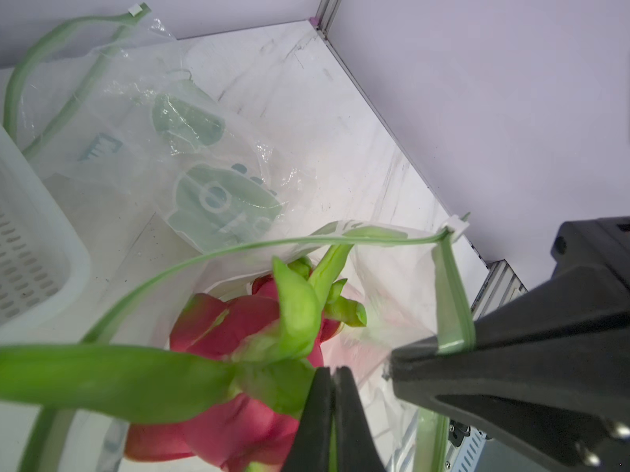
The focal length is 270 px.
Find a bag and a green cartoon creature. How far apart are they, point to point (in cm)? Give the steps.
Bag: pixel (112, 120), depth: about 36.8 cm
Green cartoon creature: pixel (227, 212), depth: about 40.1 cm
Difference across the image: about 18.8 cm
Depth difference = 40.1 - 36.8 = 3.3 cm
Total distance = sqrt(difference across the image^2 + depth difference^2) = sqrt(18.8^2 + 3.3^2) = 19.1 cm
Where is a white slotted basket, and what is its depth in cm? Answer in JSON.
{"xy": [25, 253], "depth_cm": 28.4}
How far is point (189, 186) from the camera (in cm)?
38.8
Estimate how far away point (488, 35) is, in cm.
47.5
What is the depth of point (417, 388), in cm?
10.3
